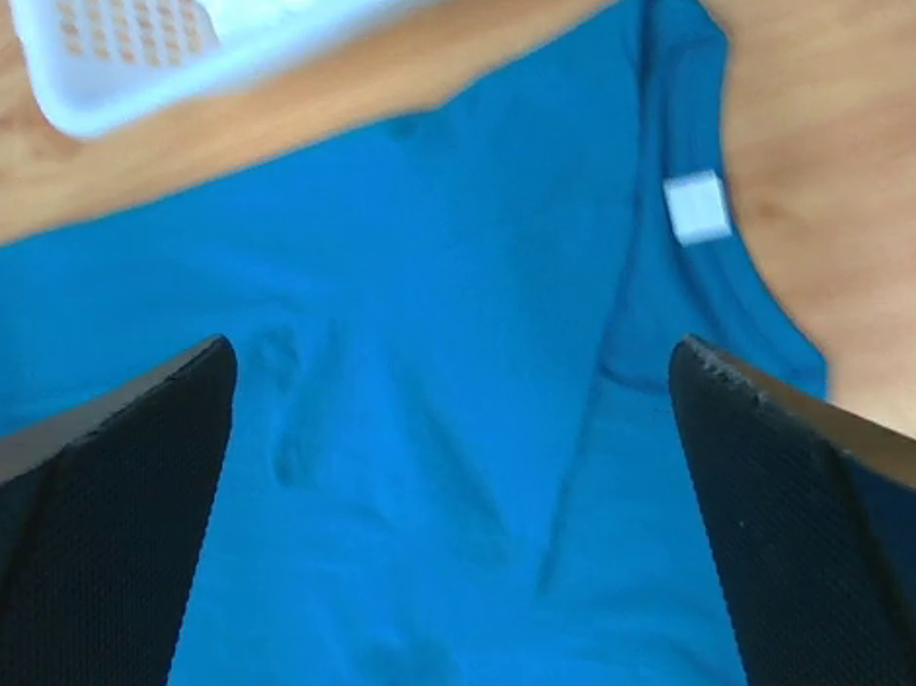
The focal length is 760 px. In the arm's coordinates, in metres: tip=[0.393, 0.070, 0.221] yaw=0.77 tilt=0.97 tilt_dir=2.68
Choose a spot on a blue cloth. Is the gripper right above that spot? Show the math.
Blue cloth: pixel (457, 533)
Going straight down, the gripper lands at: (659, 310)
Gap right in the image ≈ -0.099 m
Gap up in the image ≈ -0.111 m
Image right, in the arm's axes = (cos(yaw), sin(yaw)) = (cos(0.77), sin(0.77)) = (0.718, 0.696)
Image up, in the arm's axes = (-sin(yaw), cos(yaw)) = (-0.696, 0.718)
Move = gap right × image right + gap up × image up = -0.099 × (0.718, 0.696) + (-0.111) × (-0.696, 0.718) = (0.006, -0.149) m
Target = tip + move = (0.393, 0.070) + (0.006, -0.149) = (0.399, -0.079) m
Distance to move = √(0.006² + (-0.149)²) = 0.149 m
Lined up (within 0.02 m)? 0.149 ≥ 0.02, so no
